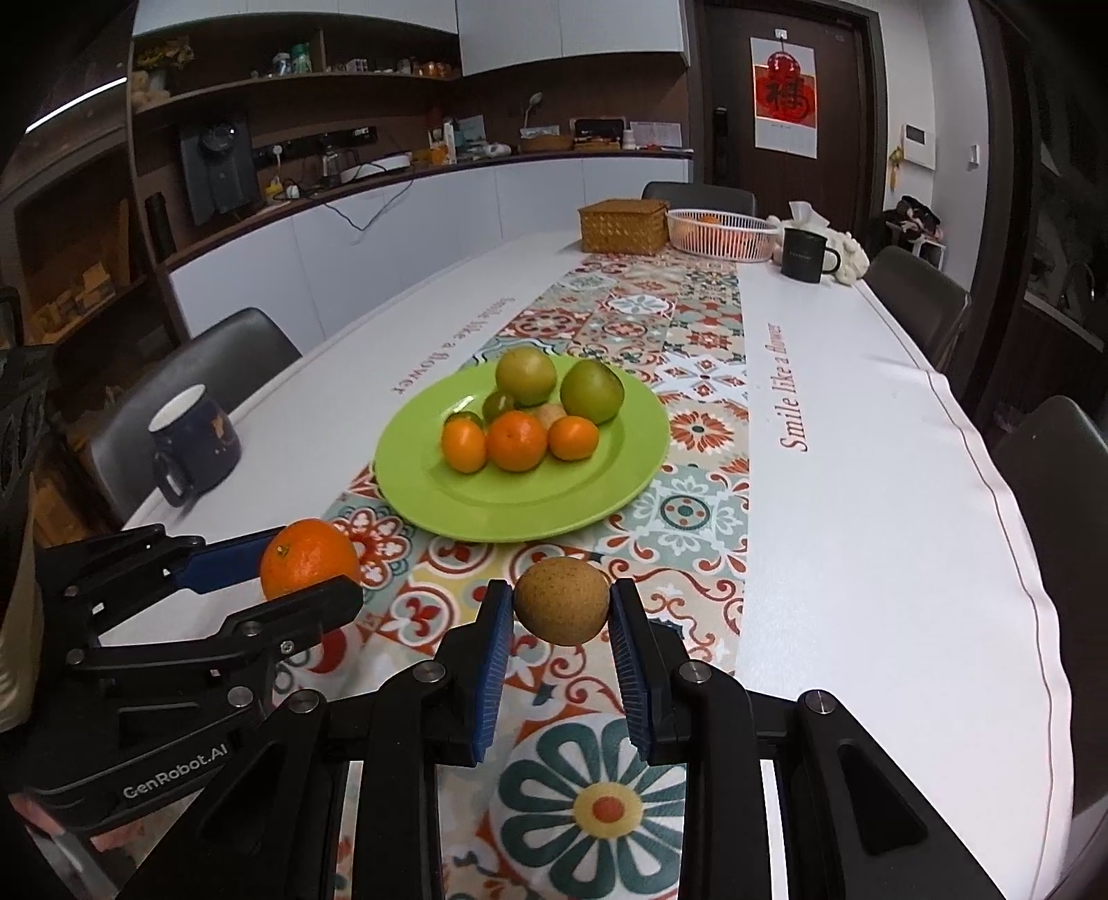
Which side should I shove the dark blue mug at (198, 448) from, right or left, so it slides out of the frame across the more distant side edge?
left

To bring the round brown fruit at (525, 370) horizontally closer to the dark blue mug, is moving it rightward in the image the wrong way?
yes

If the round brown fruit at (525, 370) and the big orange at (309, 551) traded places, would the round brown fruit at (525, 370) then be on the left or right of the big orange at (309, 551) in the photo?
left

With only the camera's flash lighting them and equally reflective surfaces, which should I tell someone will look dimmer, the round brown fruit at (525, 370) or the big orange at (309, 551)?
the round brown fruit

